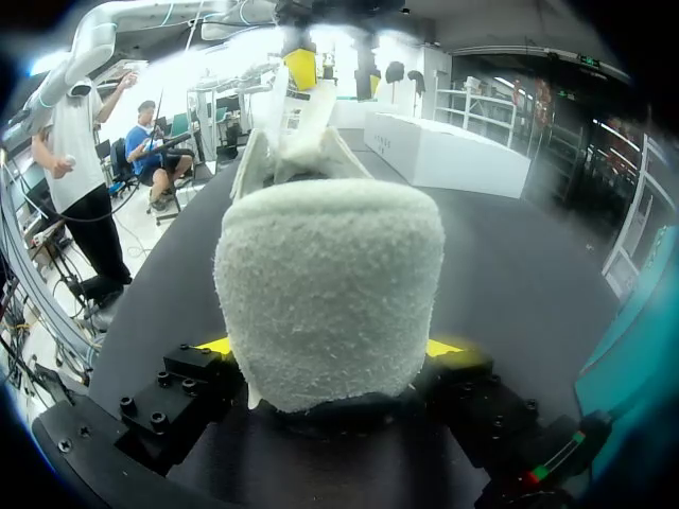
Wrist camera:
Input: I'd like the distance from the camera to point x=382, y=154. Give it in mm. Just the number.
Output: 471
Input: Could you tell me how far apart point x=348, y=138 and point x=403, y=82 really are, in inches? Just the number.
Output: 171.5
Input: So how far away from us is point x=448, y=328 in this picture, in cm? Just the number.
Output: 13.9
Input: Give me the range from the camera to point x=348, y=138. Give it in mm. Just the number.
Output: 670
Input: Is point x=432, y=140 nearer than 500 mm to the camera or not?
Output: yes
